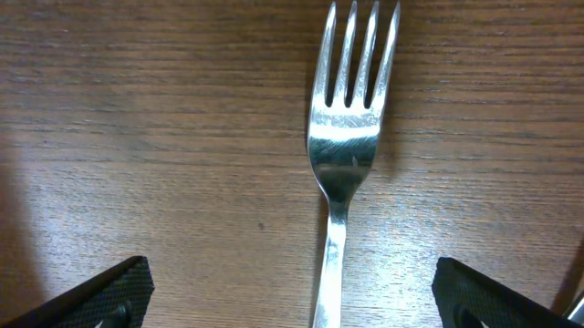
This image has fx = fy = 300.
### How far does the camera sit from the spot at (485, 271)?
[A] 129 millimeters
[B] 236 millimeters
A

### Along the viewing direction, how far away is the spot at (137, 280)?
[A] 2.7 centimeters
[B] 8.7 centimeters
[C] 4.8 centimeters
B

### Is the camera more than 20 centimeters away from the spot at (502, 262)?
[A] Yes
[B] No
B

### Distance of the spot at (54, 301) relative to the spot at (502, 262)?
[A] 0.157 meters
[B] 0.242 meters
A

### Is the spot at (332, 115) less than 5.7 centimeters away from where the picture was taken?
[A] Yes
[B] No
B

